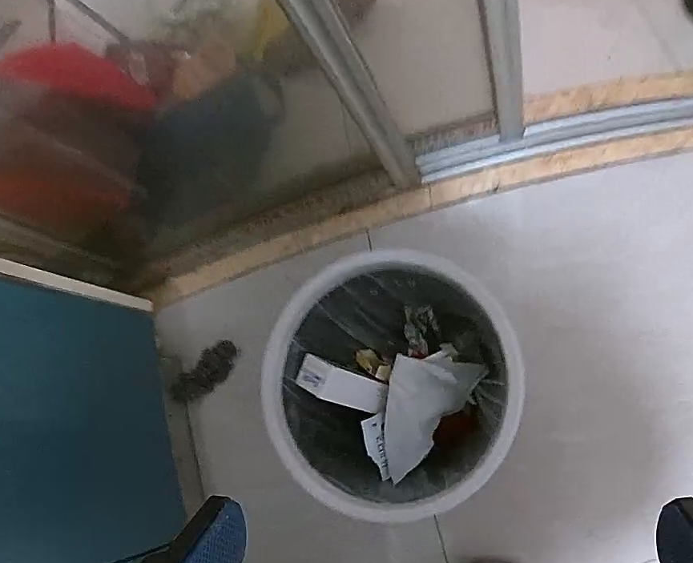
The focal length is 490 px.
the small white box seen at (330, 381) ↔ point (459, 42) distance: 0.414 meters
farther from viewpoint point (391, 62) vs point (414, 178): Point (414, 178)
